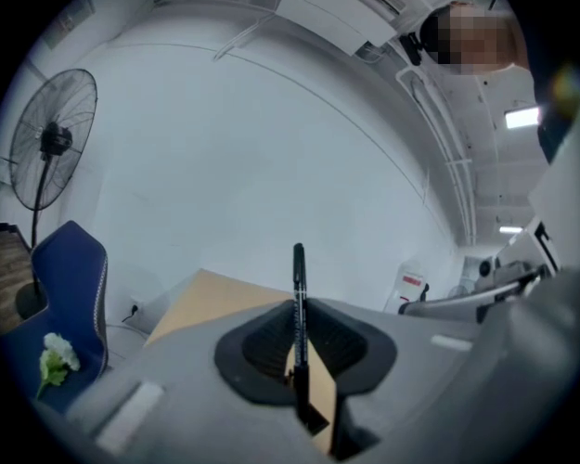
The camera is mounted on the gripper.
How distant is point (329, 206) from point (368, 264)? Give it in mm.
about 607 mm
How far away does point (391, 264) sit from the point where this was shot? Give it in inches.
about 46.2 in
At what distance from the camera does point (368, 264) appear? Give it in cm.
about 105.0 cm
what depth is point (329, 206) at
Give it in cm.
about 88.4 cm
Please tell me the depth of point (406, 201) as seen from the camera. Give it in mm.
about 1229 mm
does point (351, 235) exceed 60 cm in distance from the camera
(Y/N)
Y
